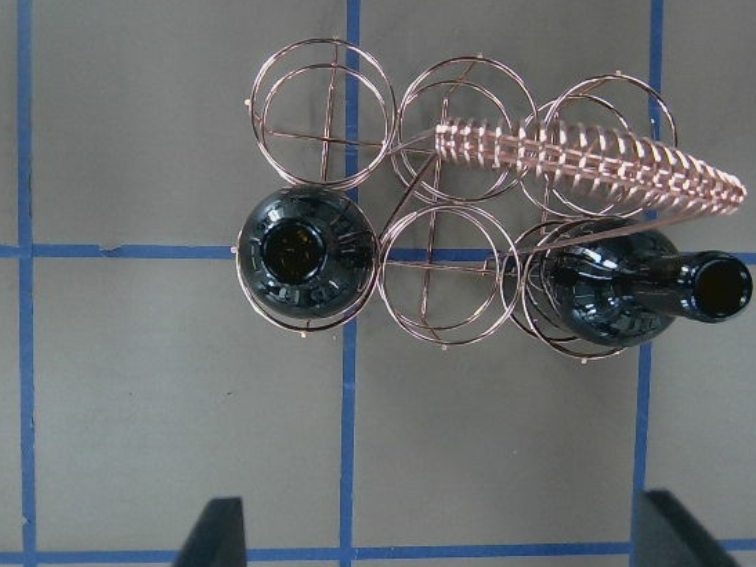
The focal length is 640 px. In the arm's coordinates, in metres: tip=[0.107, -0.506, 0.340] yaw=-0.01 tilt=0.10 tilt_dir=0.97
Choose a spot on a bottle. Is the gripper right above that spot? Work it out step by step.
Bottle: pixel (308, 244)
Spot straight below the gripper: (379, 341)
Offset right in the image ~ -0.036 m
Offset up in the image ~ 0.070 m
Image right, in the arm's axes = (cos(yaw), sin(yaw)) = (cos(-0.01), sin(-0.01)) = (1.000, -0.010)
Image up, in the arm's axes = (-sin(yaw), cos(yaw)) = (0.010, 1.000)
Move = offset right * image right + offset up * image up = -0.036 * (1.000, -0.010) + 0.070 * (0.010, 1.000) = (-0.035, 0.070) m
Goal = tip + move = (0.107, -0.506) + (-0.035, 0.070) = (0.072, -0.436) m
Distance to move = sqrt((-0.035)**2 + 0.070**2) = 0.078 m
Lined up (within 0.02 m)? 0.078 >= 0.02, so no
